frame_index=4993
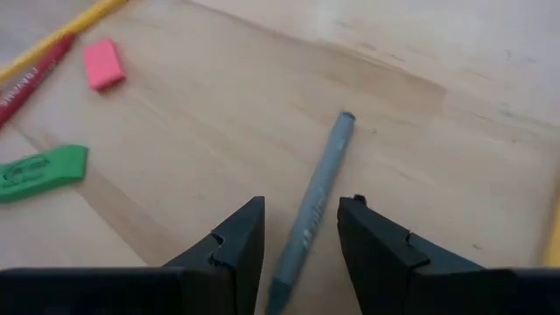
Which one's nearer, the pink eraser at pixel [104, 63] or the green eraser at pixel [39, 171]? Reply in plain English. Between the pink eraser at pixel [104, 63] and the green eraser at pixel [39, 171], the lens is nearest to the green eraser.
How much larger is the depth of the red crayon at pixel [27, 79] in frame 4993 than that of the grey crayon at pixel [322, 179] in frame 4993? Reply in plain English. The camera's distance to the red crayon at pixel [27, 79] in frame 4993 is greater than its distance to the grey crayon at pixel [322, 179] in frame 4993 by 7.1 centimetres.
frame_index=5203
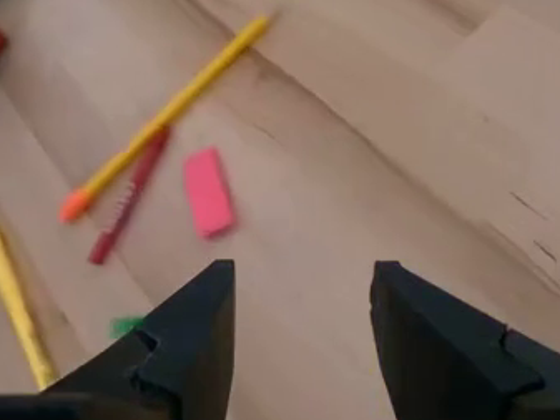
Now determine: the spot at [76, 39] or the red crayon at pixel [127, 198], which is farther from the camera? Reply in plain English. For the spot at [76, 39] versus the red crayon at pixel [127, 198], the deeper object is the spot at [76, 39].
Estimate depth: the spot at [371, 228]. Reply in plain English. The spot at [371, 228] lies at roughly 25.3 centimetres from the camera.
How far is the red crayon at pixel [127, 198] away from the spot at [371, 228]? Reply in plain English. From the red crayon at pixel [127, 198] to the spot at [371, 228] it is 14.1 centimetres.
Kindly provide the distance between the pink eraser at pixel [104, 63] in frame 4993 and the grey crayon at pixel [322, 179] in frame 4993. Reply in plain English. Between the pink eraser at pixel [104, 63] in frame 4993 and the grey crayon at pixel [322, 179] in frame 4993, the distance is 15.3 centimetres.
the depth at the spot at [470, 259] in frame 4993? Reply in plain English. The distance from the camera to the spot at [470, 259] in frame 4993 is 9.3 centimetres.
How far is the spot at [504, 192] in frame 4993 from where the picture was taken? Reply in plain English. The spot at [504, 192] in frame 4993 appears at a camera distance of 10.1 centimetres.
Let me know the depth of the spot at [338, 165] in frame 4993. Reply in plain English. The spot at [338, 165] in frame 4993 appears at a camera distance of 11.8 centimetres.
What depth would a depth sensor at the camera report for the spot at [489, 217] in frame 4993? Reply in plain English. The depth of the spot at [489, 217] in frame 4993 is 9.8 centimetres.
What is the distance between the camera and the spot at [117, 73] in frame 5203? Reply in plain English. The spot at [117, 73] in frame 5203 appears at a camera distance of 34.3 centimetres.
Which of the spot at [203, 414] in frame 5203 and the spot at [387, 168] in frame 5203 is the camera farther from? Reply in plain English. Looking at the spot at [203, 414] in frame 5203 and the spot at [387, 168] in frame 5203, the one further back is the spot at [387, 168] in frame 5203.
